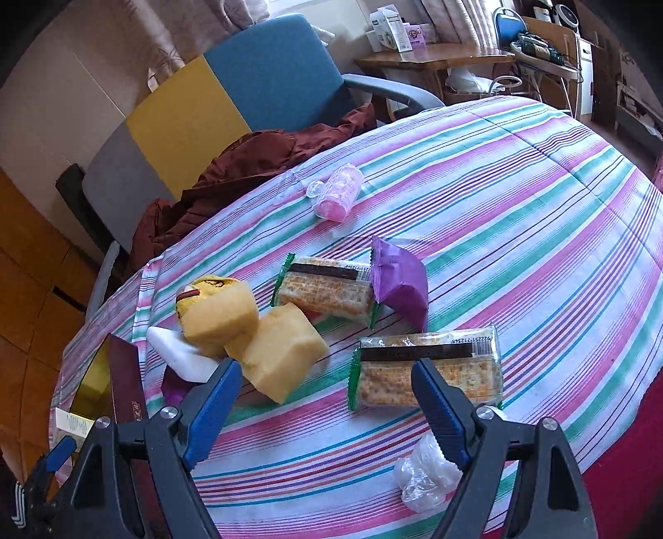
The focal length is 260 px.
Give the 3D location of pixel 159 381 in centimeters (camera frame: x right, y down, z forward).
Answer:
(-20.8, 11.5, 25.5)

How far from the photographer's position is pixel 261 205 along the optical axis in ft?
1.186

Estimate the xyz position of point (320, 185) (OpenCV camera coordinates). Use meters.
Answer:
(-0.007, -0.142, 0.326)

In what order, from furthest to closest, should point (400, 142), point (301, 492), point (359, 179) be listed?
point (400, 142), point (359, 179), point (301, 492)

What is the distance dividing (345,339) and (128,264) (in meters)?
0.664

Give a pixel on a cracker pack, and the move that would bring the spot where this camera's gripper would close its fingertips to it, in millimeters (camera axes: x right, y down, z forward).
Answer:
(388,379), offset (40, 23, 29)

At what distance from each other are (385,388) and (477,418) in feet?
0.311

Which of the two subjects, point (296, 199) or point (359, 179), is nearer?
point (359, 179)

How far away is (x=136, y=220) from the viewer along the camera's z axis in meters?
0.811

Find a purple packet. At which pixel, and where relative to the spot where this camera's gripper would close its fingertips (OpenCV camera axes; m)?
(397,281), offset (0.046, -0.042, 0.034)

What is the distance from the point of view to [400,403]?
0.151 m

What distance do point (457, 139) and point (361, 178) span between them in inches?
6.83

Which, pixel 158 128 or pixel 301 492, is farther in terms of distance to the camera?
pixel 158 128

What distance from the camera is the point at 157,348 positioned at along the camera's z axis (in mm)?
207

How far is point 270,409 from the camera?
7.67 inches

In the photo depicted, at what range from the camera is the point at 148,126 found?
60.6cm

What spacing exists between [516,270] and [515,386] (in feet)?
0.320

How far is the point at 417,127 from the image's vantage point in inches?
13.11

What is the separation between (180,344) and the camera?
20.1 cm
